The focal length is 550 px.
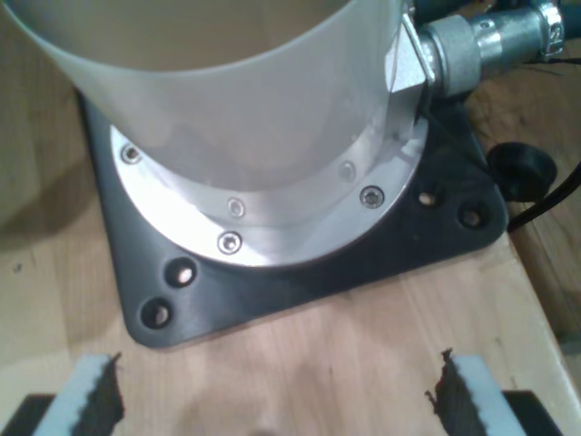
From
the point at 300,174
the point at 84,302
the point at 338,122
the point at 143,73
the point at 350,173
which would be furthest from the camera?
the point at 84,302

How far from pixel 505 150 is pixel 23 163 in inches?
7.69

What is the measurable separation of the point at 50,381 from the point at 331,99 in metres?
0.15

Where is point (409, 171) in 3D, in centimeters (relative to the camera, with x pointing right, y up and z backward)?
(4.3, 1.8, -20.1)

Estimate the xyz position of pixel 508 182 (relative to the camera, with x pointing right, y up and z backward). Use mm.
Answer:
(81, 15, -207)

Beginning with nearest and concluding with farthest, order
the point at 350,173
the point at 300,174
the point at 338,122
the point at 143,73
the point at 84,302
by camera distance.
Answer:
the point at 143,73, the point at 338,122, the point at 300,174, the point at 350,173, the point at 84,302

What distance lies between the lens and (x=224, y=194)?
183 mm

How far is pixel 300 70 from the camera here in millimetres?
112

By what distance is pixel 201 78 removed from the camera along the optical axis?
10.4cm

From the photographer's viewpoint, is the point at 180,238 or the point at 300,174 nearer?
the point at 300,174

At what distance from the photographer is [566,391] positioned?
190 mm

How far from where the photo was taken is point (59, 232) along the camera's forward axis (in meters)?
0.23

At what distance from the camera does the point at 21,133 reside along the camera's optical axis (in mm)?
240

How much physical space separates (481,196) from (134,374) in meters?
0.14

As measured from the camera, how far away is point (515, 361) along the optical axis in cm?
19.4

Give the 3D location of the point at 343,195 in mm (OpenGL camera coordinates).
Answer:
(19, 10, -198)

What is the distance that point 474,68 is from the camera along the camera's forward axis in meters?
0.18

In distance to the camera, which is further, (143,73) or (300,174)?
(300,174)

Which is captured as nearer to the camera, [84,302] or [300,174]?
[300,174]

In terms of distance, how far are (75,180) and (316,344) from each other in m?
0.12

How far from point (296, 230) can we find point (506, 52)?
0.302 ft

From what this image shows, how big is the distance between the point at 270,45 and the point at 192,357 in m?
0.14

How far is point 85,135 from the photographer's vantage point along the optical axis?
0.24 metres
